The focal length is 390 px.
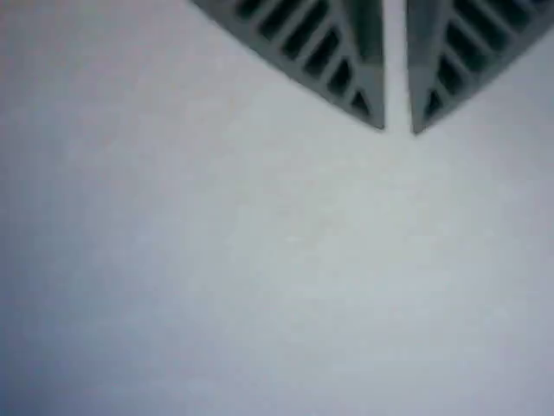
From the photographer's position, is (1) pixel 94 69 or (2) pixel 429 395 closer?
(2) pixel 429 395

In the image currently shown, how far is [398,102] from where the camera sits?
0.214 meters

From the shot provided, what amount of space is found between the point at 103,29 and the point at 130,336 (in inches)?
6.76

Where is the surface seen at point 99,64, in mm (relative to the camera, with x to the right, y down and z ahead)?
(-92, -76, 218)

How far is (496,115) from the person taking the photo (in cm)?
21.3

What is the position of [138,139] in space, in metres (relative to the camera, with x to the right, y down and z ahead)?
(-0.065, -0.032, 0.199)

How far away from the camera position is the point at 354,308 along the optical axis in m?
0.169

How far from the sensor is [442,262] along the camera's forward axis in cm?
17.9

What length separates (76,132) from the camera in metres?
0.200

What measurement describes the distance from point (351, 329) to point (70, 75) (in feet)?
0.633

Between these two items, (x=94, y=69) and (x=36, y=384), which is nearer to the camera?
(x=36, y=384)

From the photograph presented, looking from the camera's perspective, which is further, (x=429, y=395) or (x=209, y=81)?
(x=209, y=81)

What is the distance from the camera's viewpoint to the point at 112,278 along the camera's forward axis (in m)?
0.170

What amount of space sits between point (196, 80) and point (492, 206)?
0.542 ft

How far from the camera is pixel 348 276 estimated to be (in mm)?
175

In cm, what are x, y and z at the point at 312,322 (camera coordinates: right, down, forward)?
(1.9, 5.0, 16.6)

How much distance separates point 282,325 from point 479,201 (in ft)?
0.370

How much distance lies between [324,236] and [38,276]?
0.413ft

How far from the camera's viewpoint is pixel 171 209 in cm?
18.4

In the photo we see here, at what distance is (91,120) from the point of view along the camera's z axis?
0.203 metres
